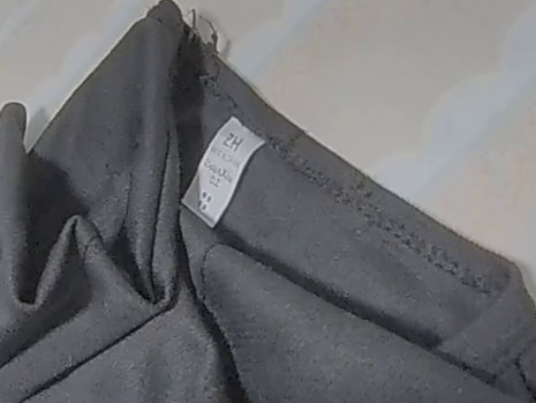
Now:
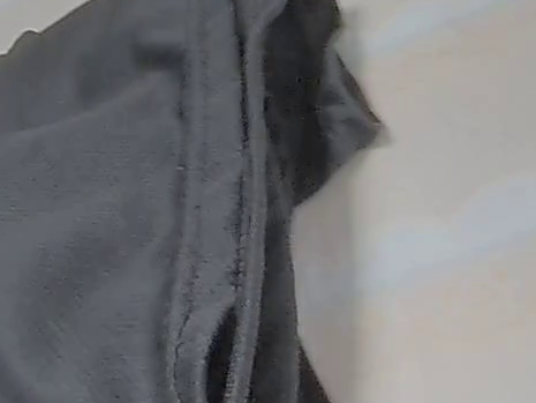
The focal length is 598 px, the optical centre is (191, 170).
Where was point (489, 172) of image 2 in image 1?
[502, 19]
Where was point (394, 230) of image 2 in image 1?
[451, 99]
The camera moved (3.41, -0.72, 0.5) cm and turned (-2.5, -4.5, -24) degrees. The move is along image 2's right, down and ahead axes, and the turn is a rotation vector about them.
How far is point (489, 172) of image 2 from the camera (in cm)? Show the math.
Match in image 1: (502, 19)
Lens distortion: too large to triangulate
Estimated depth ≈ 13.4 cm
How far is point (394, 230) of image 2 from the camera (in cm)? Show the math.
Match in image 1: (451, 99)
Lens distortion: too large to triangulate
Estimated depth ≈ 13.8 cm
